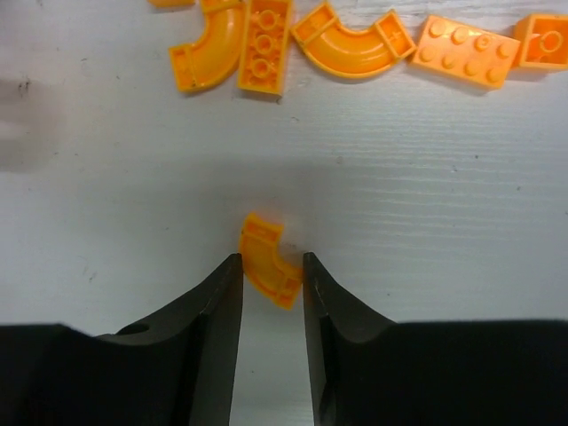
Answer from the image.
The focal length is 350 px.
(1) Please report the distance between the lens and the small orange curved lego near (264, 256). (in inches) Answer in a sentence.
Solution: Looking through the camera, the small orange curved lego near (264, 256) is about 5.9 in away.
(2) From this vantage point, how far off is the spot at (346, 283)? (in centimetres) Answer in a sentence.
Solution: Relative to the camera, the spot at (346, 283) sits at a depth of 15.5 cm.
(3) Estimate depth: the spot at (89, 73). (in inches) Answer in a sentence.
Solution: From the viewpoint of this photo, the spot at (89, 73) is 5.7 in away.
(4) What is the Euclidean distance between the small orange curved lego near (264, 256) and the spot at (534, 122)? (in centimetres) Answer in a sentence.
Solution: The actual distance between the small orange curved lego near (264, 256) and the spot at (534, 122) is close to 11.7 cm.
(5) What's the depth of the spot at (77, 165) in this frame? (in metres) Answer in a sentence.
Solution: Seen from the camera, the spot at (77, 165) lies at a depth of 0.155 m.
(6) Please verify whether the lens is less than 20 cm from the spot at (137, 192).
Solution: Yes
